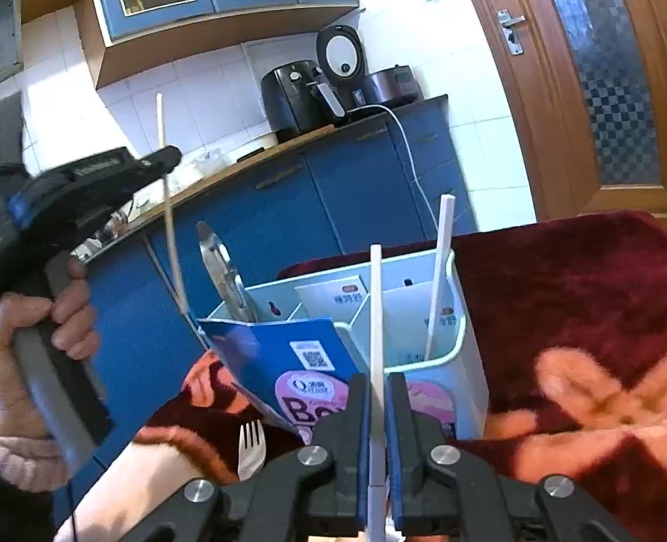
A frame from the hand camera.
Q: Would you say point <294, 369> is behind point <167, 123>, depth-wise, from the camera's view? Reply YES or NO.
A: NO.
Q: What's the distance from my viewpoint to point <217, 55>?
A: The z-distance from the camera to point <217, 55> is 127.2 cm.
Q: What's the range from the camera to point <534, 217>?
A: The distance between the lens and point <534, 217> is 137.4 cm.
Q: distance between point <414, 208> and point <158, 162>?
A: Going straight from point <414, 208> to point <158, 162> covers 113.6 cm.
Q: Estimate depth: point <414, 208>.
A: Point <414, 208> has a depth from the camera of 128.9 cm.
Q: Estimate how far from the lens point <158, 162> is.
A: The distance from the camera to point <158, 162> comes out to 24.2 cm.
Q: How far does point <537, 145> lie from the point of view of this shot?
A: The z-distance from the camera to point <537, 145> is 118.7 cm.
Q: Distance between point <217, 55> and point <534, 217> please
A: The distance separating point <217, 55> and point <534, 217> is roughly 148.4 cm.
